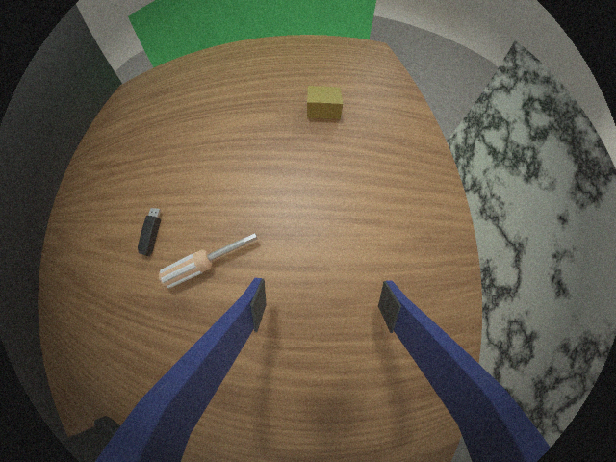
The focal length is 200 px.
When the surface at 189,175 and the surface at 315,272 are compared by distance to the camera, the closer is the surface at 315,272.
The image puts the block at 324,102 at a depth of 18 centimetres.
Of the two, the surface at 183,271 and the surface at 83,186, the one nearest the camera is the surface at 183,271.
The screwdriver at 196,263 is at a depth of 14 centimetres.
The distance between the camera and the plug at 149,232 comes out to 15 centimetres.
